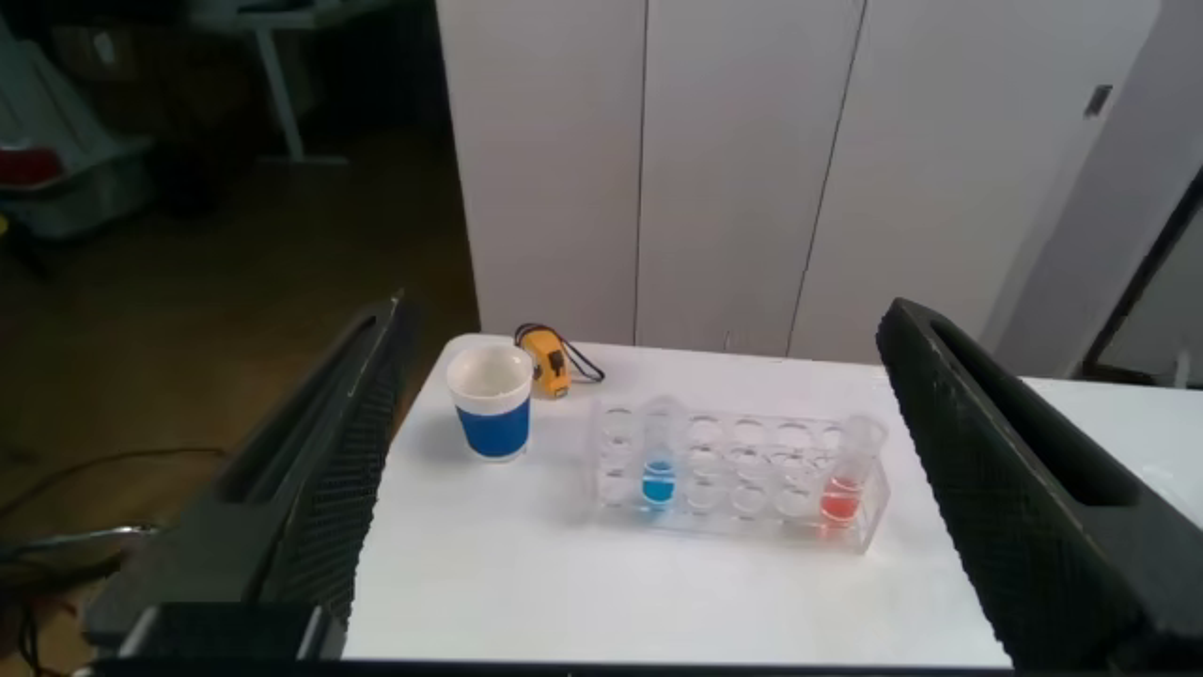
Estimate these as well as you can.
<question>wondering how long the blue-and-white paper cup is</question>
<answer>It's 103mm long.</answer>
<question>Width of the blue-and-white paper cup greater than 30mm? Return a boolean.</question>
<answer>True</answer>
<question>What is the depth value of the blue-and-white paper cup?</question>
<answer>Looks like 557mm.</answer>
